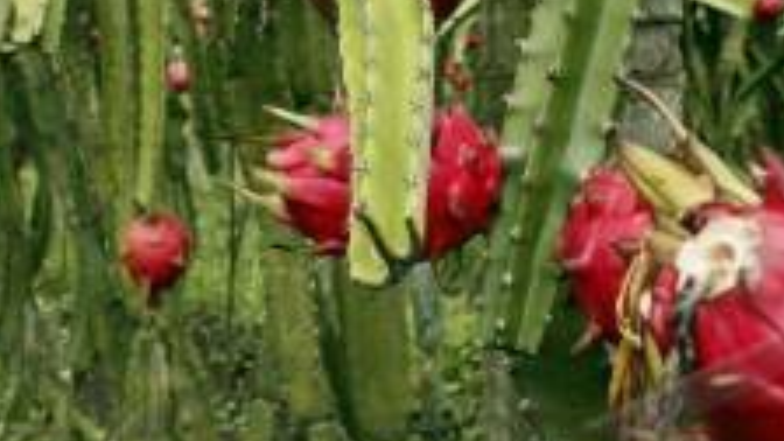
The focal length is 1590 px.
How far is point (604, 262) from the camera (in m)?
0.81
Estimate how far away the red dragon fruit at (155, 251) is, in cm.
191.8
